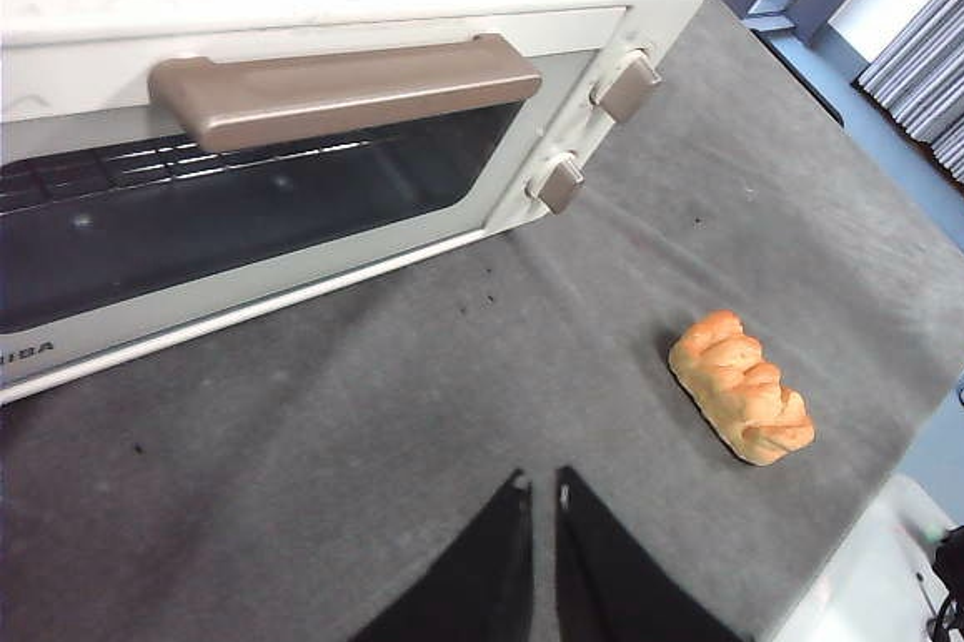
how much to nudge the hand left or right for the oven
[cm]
left by 7.0 centimetres

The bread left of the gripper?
no

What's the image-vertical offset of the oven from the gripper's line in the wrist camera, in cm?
up by 5.3 centimetres

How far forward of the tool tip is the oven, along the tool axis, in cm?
11.7 centimetres

